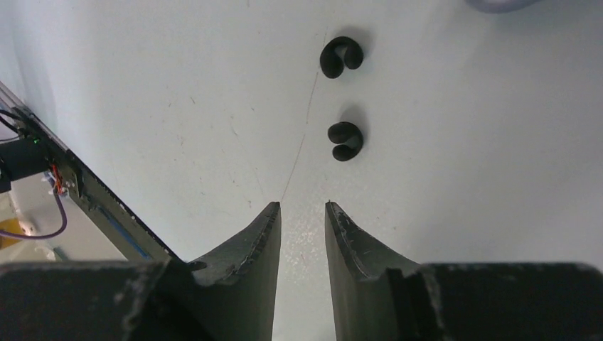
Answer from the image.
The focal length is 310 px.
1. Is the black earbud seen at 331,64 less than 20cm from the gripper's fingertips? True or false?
true
